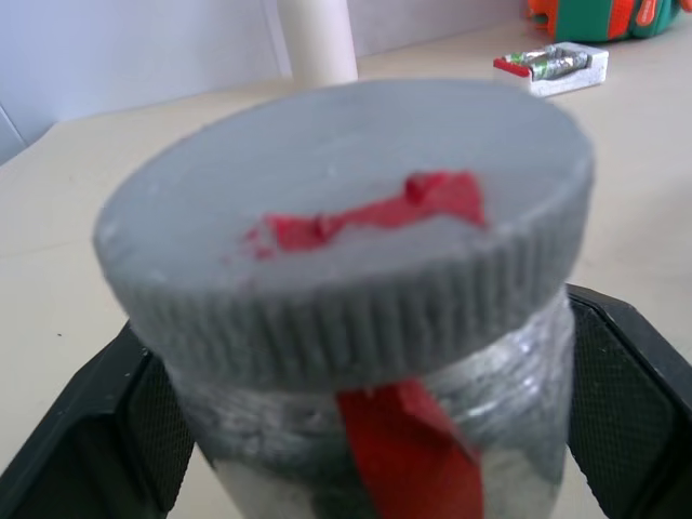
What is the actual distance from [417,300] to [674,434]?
40 mm

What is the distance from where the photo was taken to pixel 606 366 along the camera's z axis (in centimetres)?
6.8

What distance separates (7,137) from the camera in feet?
2.021

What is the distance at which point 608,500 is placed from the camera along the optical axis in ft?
0.222

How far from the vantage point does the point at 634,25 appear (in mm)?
422

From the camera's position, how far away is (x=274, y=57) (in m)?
0.585

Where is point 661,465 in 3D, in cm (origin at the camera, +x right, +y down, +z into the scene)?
(4.4, 2.9, 5.9)

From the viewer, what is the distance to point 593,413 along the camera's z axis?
0.233 feet

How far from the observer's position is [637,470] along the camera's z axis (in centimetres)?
6.2

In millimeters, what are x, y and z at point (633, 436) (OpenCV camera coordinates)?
(43, 26, 63)

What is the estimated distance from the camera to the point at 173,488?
0.070 metres

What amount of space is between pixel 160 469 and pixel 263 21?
1.994 feet

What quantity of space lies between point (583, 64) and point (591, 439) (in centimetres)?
36.0

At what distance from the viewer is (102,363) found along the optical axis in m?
0.065

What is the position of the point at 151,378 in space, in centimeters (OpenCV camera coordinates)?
(-3.0, 1.8, 6.5)

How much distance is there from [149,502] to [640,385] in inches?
3.00

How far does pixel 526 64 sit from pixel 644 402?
0.352 m
